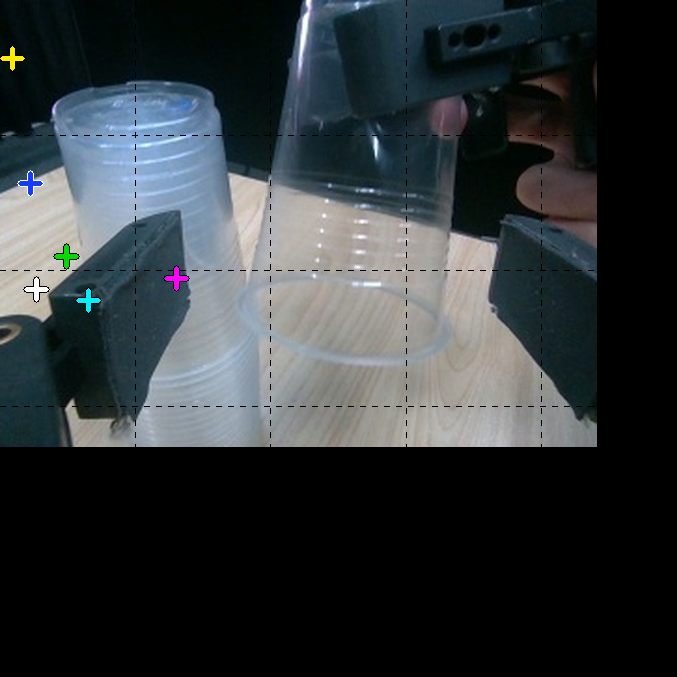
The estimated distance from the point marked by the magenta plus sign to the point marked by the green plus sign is 0.296 m.
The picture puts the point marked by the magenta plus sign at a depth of 0.111 m.
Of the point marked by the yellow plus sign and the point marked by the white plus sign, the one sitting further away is the point marked by the yellow plus sign.
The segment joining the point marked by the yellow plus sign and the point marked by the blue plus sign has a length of 1.906 m.
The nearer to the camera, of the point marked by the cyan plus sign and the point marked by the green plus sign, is the point marked by the cyan plus sign.
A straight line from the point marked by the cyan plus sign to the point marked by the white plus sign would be 0.296 m long.
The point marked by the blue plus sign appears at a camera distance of 0.458 m.
